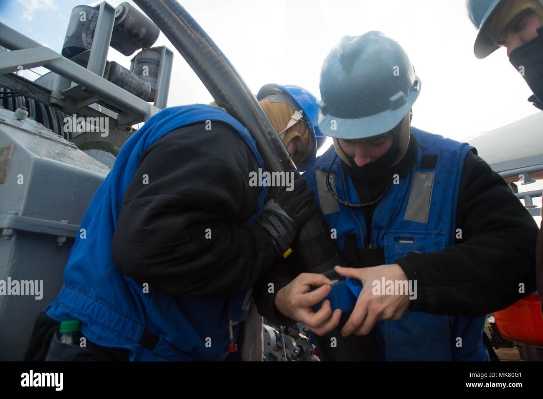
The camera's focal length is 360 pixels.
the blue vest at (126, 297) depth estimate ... 0.679 metres
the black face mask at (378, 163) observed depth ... 0.939 metres
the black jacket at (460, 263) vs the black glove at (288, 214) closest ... the black jacket
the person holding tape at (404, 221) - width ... 0.647 metres
